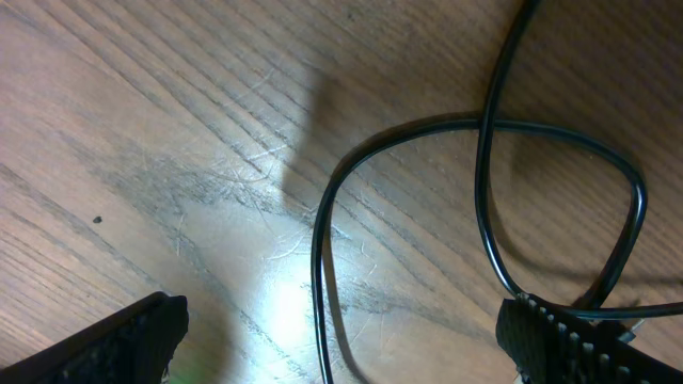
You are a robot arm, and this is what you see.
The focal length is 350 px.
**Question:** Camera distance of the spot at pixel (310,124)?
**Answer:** About 13.2 centimeters.

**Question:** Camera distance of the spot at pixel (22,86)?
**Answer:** About 14.0 centimeters.

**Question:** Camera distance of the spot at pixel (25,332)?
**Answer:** About 18.5 centimeters.

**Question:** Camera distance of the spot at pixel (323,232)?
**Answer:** About 14.5 centimeters.

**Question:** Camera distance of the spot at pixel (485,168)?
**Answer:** About 12.8 centimeters.

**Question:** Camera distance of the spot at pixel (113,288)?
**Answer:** About 16.9 centimeters.

